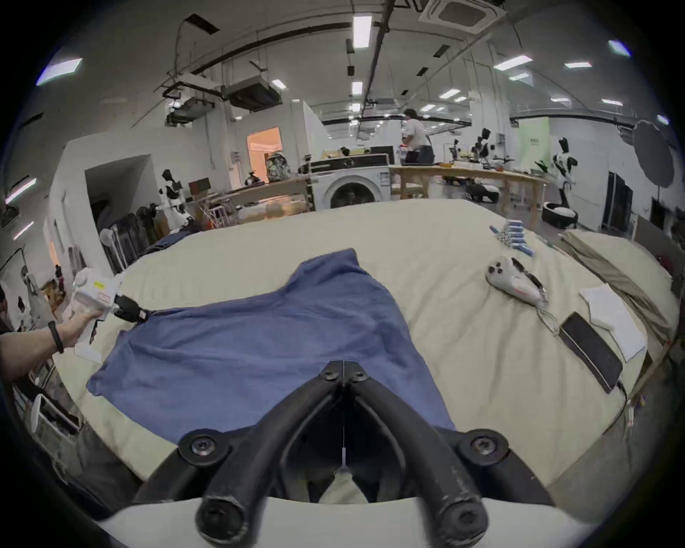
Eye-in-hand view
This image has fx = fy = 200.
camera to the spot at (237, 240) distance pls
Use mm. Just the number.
605
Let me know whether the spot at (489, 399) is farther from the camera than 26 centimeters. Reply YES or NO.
NO
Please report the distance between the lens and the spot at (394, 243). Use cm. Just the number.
40.7
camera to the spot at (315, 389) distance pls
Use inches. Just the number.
3.4
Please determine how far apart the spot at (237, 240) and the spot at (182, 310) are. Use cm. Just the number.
32.3
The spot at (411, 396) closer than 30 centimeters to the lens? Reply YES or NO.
YES
